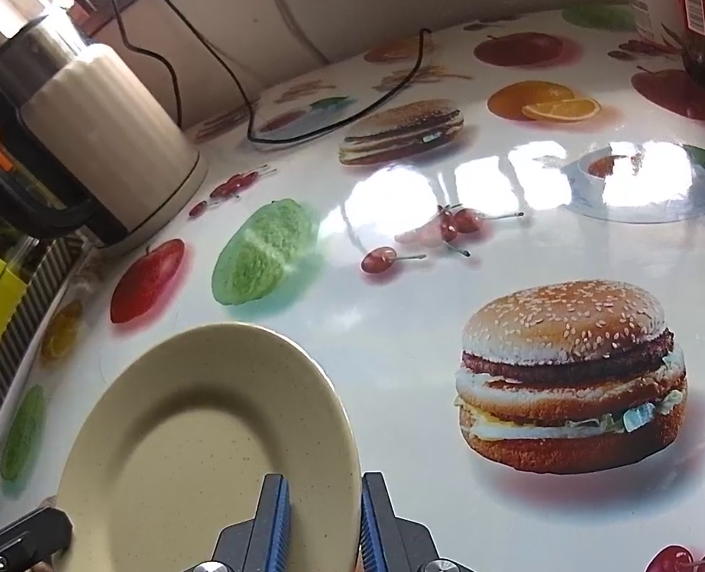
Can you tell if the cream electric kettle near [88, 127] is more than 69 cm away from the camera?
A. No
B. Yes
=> A. No
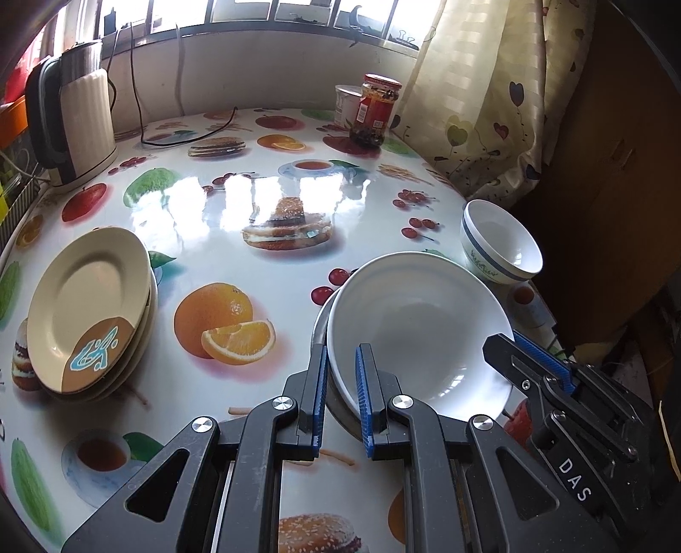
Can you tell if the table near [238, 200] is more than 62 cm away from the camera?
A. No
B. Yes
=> A. No
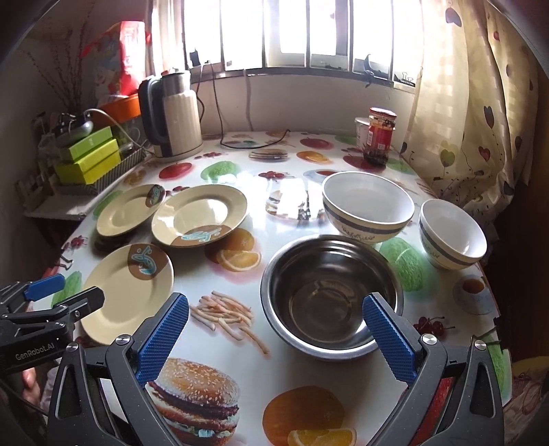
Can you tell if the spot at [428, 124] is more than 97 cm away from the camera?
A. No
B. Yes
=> A. No
